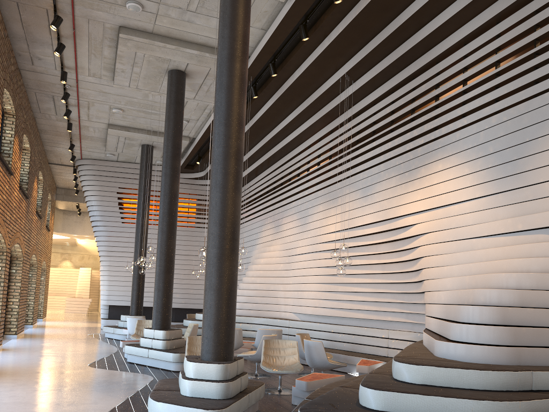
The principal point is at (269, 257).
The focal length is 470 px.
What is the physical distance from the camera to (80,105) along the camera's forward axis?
1217 centimetres

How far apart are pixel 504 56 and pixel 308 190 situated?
19.0ft

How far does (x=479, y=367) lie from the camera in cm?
400

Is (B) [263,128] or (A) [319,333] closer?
(A) [319,333]

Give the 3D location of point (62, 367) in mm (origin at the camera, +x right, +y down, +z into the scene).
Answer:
(-3755, 2004, 8615)

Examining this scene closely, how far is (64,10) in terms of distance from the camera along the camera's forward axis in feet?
26.4

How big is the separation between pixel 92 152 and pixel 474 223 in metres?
13.7

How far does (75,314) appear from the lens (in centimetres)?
2728

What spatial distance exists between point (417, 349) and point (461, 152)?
3006 millimetres

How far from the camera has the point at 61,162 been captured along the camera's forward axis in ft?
58.4

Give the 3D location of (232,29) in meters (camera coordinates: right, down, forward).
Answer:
(-0.42, -2.63, 5.46)

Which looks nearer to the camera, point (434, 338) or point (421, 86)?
point (434, 338)

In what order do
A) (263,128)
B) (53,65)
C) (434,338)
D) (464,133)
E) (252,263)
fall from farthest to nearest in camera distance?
(252,263) > (263,128) > (53,65) > (464,133) > (434,338)

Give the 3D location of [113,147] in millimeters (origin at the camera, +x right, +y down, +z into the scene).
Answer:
(-5006, -3517, 15206)

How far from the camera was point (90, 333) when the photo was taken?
1537cm

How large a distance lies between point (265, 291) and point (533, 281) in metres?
8.33

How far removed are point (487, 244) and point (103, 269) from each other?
14.5 m

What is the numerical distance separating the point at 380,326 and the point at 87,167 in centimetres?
1258

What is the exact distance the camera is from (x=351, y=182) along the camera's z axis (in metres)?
9.52

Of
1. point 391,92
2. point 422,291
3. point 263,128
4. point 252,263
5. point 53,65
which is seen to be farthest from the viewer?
point 252,263

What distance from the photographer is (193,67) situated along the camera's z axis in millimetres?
9581

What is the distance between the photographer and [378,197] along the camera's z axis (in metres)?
8.57

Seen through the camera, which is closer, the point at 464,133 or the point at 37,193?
the point at 464,133
